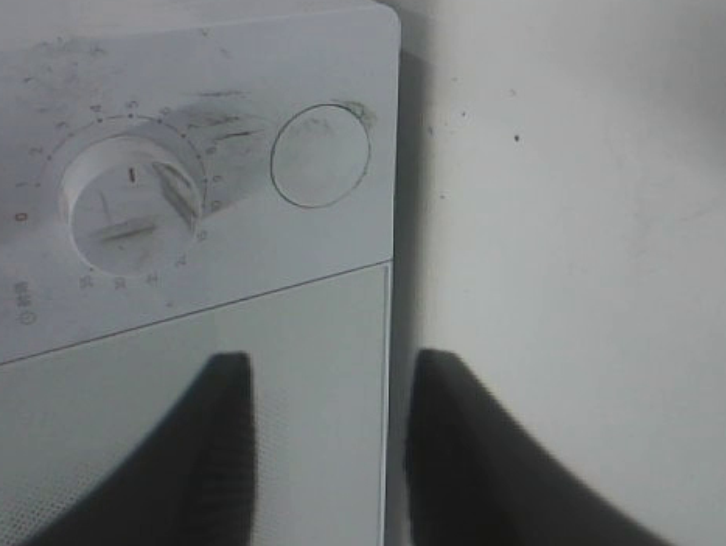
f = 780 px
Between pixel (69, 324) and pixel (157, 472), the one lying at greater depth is pixel (69, 324).
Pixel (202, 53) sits 21.4 cm from the camera.
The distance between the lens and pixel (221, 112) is 22.5 cm.
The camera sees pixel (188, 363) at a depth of 26.3 cm.
